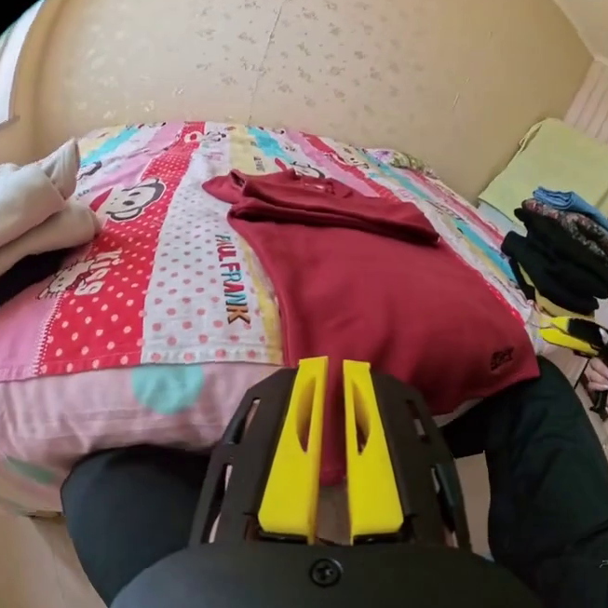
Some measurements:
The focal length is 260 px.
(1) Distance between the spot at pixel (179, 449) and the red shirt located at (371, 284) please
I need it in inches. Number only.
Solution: 12.8
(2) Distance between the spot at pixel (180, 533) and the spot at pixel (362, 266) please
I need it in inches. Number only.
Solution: 16.3
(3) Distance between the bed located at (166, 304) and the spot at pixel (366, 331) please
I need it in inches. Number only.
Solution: 9.2
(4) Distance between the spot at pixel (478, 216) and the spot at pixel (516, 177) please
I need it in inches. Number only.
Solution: 53.7
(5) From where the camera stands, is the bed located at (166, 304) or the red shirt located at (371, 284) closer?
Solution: bed
